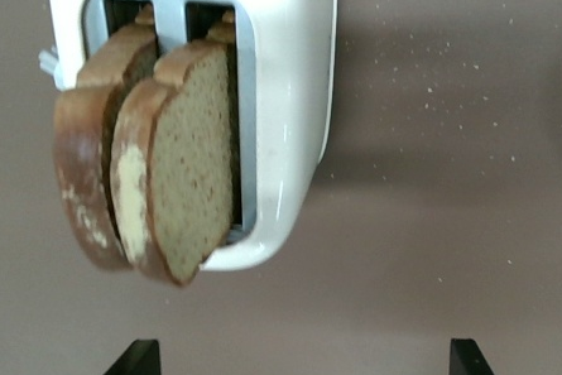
Operator: Does a forward translation of 90 mm leave the gripper's fingertips short of the point level with the bread slice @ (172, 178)?
Robot: No.
Operator: Toward which side edge of the image should the bread slice be moved to line up with the gripper?
Robot: right
